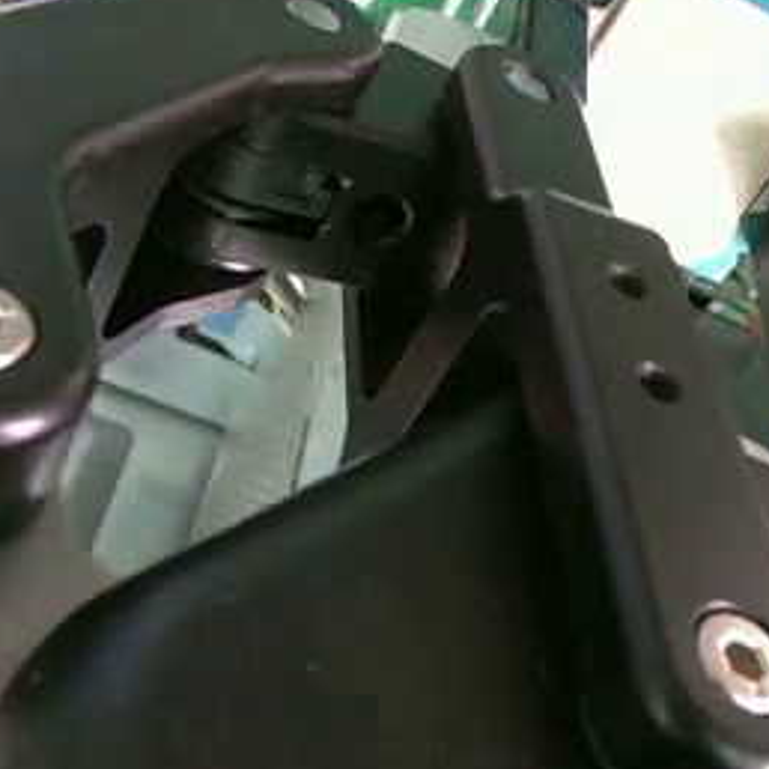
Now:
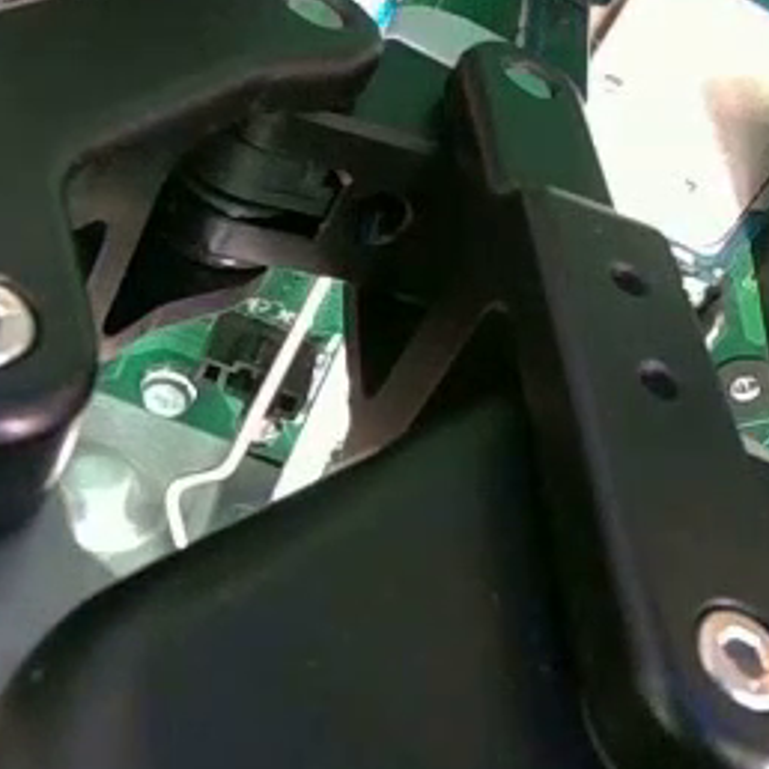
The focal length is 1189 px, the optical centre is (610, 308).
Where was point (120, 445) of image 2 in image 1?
hidden
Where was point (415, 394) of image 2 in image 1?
on the gripper
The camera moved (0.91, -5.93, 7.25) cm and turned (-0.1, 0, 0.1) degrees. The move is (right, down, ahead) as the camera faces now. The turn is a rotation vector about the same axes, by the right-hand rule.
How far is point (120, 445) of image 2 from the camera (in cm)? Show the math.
Same point in image 1: hidden, so can't triangulate
Estimated depth ≈ 19.5 cm
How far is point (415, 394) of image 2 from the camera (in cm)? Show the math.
Same point in image 1: it moves with the camera, so can't triangulate
Estimated depth ≈ 10.1 cm
